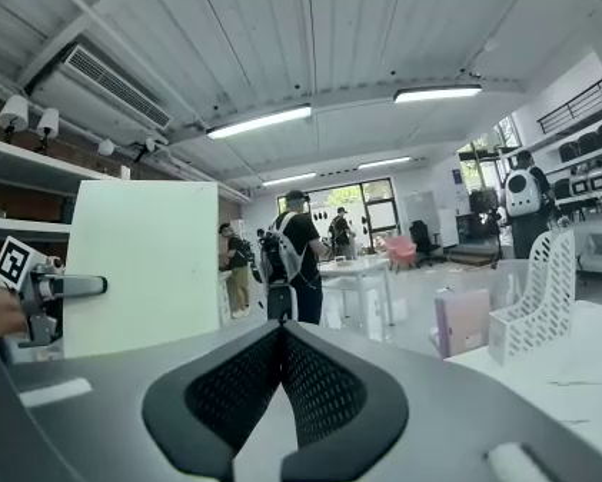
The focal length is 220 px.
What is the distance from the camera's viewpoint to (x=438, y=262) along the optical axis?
16.136ft

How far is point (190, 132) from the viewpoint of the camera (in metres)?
2.421

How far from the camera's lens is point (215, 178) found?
14.142ft

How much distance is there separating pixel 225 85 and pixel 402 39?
1.887 metres

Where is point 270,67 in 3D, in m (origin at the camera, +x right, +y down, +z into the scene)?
(-0.276, -1.713, 1.734)

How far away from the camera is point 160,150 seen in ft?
7.513

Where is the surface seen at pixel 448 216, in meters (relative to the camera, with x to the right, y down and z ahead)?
(3.893, -0.559, 5.138)

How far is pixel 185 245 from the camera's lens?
29.3 cm

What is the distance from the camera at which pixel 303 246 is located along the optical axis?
1.730 meters

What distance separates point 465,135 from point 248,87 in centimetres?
462.8

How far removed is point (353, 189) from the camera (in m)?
4.975

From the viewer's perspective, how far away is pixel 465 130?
3.777m

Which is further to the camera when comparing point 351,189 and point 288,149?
point 351,189

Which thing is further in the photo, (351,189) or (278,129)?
(351,189)

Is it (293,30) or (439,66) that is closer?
(293,30)

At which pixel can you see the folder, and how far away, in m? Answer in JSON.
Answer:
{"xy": [143, 266], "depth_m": 0.264}

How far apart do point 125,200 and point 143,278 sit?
0.118m

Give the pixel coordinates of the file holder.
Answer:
[535,293]

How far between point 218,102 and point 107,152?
4.453 ft
